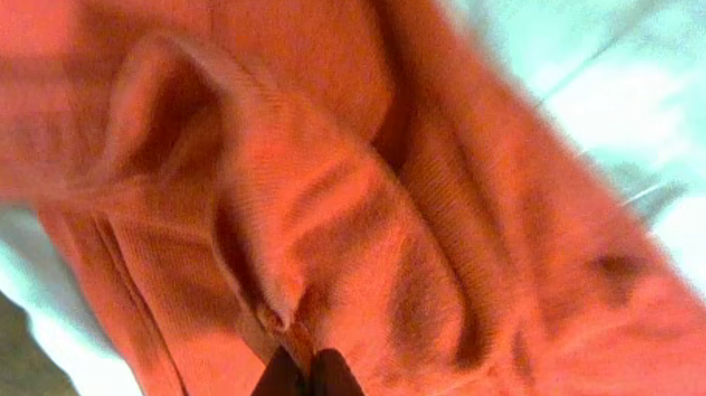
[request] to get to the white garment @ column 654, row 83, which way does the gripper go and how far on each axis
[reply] 9.4 cm right, 4.1 cm up and 6.4 cm forward
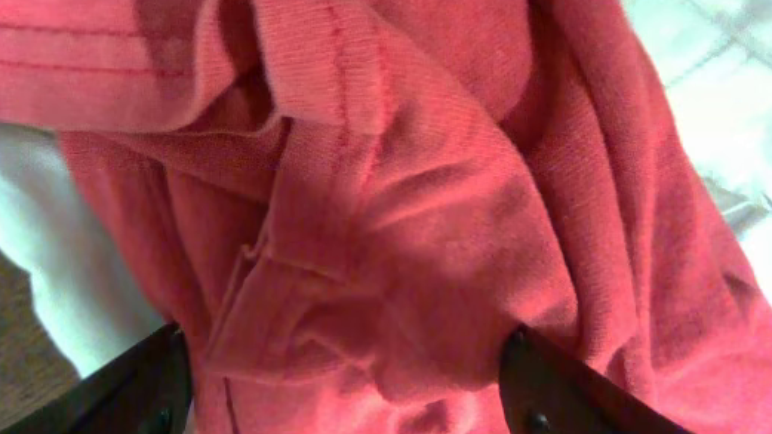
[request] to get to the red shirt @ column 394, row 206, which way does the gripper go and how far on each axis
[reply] 0.9 cm right, 2.9 cm up and 0.6 cm forward
